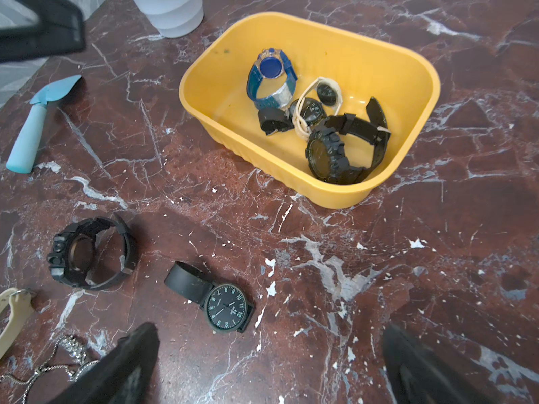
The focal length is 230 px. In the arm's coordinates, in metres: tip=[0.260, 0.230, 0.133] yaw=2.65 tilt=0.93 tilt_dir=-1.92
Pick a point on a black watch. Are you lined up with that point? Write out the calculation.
Black watch: pixel (225, 305)
Spot straight below the gripper: (294, 328)
Offset right in the picture ≈ -0.064 m
Offset up in the picture ≈ 0.018 m
Picture right, in the arm's axes = (cos(yaw), sin(yaw)) = (cos(2.65), sin(2.65)) = (-0.882, 0.472)
Picture up, in the arm's axes = (-sin(yaw), cos(yaw)) = (-0.472, -0.882)
Move = offset right × picture right + offset up × picture up = -0.064 × (-0.882, 0.472) + 0.018 × (-0.472, -0.882) = (0.048, -0.046) m
New position = tip + move = (0.260, 0.230) + (0.048, -0.046) = (0.308, 0.184) m
Length of the move = √(0.048² + (-0.046)²) = 0.066 m
Lined up (within 0.02 m)? 0.066 ≥ 0.02, so no
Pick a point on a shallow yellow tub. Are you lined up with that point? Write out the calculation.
Shallow yellow tub: pixel (373, 68)
Spot straight below the gripper: (294, 328)
Offset right in the picture ≈ 0.099 m
Offset up in the picture ≈ 0.237 m
Picture right, in the arm's axes = (cos(yaw), sin(yaw)) = (cos(2.65), sin(2.65)) = (-0.882, 0.472)
Picture up, in the arm's axes = (-sin(yaw), cos(yaw)) = (-0.472, -0.882)
Move = offset right × picture right + offset up × picture up = 0.099 × (-0.882, 0.472) + 0.237 × (-0.472, -0.882) = (-0.199, -0.162) m
New position = tip + move = (0.260, 0.230) + (-0.199, -0.162) = (0.061, 0.068) m
Length of the move = √((-0.199)² + (-0.162)²) = 0.257 m
Lined up (within 0.02 m)? 0.257 ≥ 0.02, so no
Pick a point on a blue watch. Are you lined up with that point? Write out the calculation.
Blue watch: pixel (272, 63)
Spot straight below the gripper: (294, 328)
Offset right in the picture ≈ -0.014 m
Offset up in the picture ≈ 0.293 m
Picture right, in the arm's axes = (cos(yaw), sin(yaw)) = (cos(2.65), sin(2.65)) = (-0.882, 0.472)
Picture up, in the arm's axes = (-sin(yaw), cos(yaw)) = (-0.472, -0.882)
Move = offset right × picture right + offset up × picture up = -0.014 × (-0.882, 0.472) + 0.293 × (-0.472, -0.882) = (-0.126, -0.265) m
New position = tip + move = (0.260, 0.230) + (-0.126, -0.265) = (0.134, -0.035) m
Length of the move = √((-0.126)² + (-0.265)²) = 0.293 m
Lined up (within 0.02 m)? 0.293 ≥ 0.02, so no
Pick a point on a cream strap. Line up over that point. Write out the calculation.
Cream strap: pixel (13, 296)
Spot straight below the gripper: (294, 328)
Offset right in the picture ≈ -0.300 m
Offset up in the picture ≈ 0.025 m
Picture right, in the arm's axes = (cos(yaw), sin(yaw)) = (cos(2.65), sin(2.65)) = (-0.882, 0.472)
Picture up, in the arm's axes = (-sin(yaw), cos(yaw)) = (-0.472, -0.882)
Move = offset right × picture right + offset up × picture up = -0.300 × (-0.882, 0.472) + 0.025 × (-0.472, -0.882) = (0.253, -0.164) m
New position = tip + move = (0.260, 0.230) + (0.253, -0.164) = (0.513, 0.066) m
Length of the move = √(0.253² + (-0.164)²) = 0.302 m
Lined up already (within 0.02 m)? 0.302 ≥ 0.02, so no
